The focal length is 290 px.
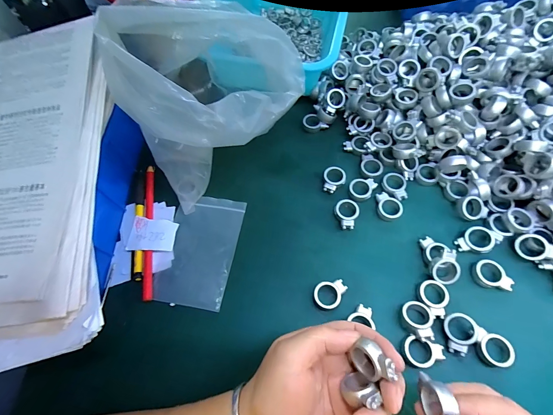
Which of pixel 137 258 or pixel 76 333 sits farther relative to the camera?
pixel 137 258

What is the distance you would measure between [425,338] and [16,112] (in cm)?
42.3

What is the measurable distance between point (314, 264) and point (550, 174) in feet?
0.828

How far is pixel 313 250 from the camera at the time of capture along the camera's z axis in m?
0.317

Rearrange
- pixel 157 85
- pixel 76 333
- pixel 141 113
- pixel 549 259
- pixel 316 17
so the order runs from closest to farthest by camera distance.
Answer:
pixel 76 333
pixel 157 85
pixel 141 113
pixel 549 259
pixel 316 17

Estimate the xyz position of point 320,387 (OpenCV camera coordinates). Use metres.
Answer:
(0.030, 0.126, 0.205)

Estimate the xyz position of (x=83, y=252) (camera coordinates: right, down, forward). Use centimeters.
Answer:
(-14.2, 3.3, 20.8)

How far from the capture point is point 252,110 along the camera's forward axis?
0.264 metres

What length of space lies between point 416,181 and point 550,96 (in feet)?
0.558

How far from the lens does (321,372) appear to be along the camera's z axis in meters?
0.213

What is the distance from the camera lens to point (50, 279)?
0.200 meters

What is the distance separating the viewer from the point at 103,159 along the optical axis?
11.33 inches

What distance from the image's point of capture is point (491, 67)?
0.320 metres

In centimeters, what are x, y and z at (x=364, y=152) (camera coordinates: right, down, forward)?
(11.0, -6.9, 35.6)

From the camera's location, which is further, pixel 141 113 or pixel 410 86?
pixel 410 86

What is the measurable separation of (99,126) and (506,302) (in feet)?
1.351

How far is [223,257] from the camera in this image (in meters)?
0.314

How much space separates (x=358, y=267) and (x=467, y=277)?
10.8 cm

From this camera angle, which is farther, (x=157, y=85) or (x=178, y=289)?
(x=178, y=289)

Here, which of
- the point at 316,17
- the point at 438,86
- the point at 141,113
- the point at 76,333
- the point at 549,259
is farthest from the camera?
the point at 316,17

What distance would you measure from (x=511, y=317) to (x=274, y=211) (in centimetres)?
25.2

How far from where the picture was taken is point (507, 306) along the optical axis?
0.281 m

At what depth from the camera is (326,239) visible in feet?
1.050
